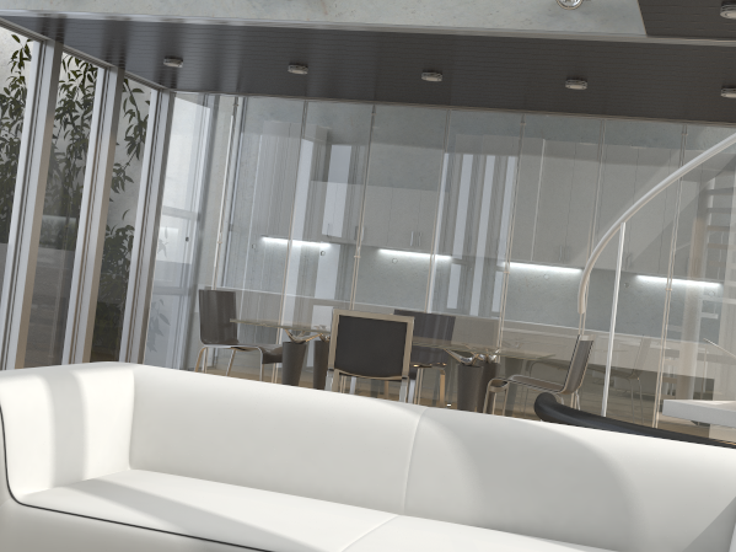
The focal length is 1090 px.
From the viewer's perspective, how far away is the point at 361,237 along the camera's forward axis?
9525 mm

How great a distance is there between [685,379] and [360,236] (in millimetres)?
2982

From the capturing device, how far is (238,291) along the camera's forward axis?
9.89m

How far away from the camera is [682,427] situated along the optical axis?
8.64m

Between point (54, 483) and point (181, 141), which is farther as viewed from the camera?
point (181, 141)

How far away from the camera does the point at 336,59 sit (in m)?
7.89

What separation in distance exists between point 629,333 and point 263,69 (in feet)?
11.9

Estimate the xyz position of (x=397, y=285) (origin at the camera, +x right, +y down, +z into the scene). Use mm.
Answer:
(257, 84, 9441)

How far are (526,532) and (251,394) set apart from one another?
1.07 meters

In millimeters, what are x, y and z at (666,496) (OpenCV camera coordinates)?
(918, 676, 3338)

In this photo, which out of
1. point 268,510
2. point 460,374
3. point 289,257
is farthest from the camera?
point 289,257

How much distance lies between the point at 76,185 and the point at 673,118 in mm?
4933

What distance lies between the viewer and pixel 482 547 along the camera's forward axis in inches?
125

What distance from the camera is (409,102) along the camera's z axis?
937 centimetres

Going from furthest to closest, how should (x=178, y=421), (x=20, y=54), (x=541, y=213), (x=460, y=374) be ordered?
(x=541, y=213) → (x=20, y=54) → (x=460, y=374) → (x=178, y=421)

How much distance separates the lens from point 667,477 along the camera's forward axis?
3.35 meters

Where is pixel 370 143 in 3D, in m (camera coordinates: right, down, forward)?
(0.02, -1.17, 9.54)

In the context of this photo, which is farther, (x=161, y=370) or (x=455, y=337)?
(x=455, y=337)

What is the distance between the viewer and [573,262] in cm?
899

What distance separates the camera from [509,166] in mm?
9149

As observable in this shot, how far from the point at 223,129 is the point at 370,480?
682 centimetres

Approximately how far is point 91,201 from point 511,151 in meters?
3.59

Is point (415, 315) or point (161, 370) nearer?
point (161, 370)
